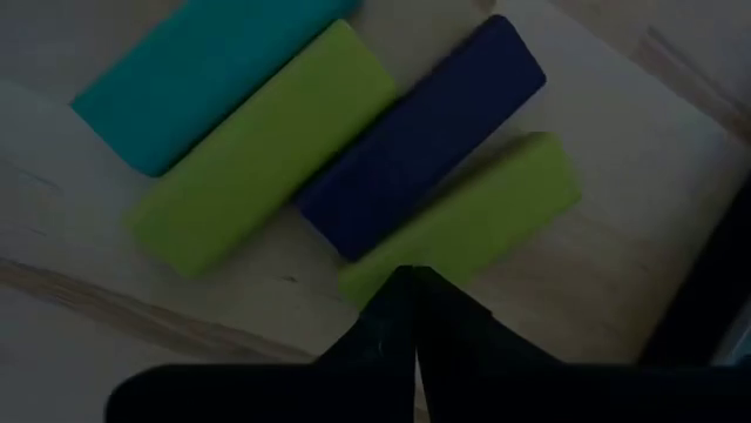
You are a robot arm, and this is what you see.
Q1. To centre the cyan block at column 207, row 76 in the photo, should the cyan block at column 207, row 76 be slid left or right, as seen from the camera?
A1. Right.

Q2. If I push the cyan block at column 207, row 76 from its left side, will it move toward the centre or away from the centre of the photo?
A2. Toward the centre.

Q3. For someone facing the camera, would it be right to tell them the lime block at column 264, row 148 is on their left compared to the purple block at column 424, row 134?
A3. No.

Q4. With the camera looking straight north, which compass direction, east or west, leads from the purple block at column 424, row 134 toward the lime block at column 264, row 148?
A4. West.

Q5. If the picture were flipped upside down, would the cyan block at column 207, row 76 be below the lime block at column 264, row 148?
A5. Yes.

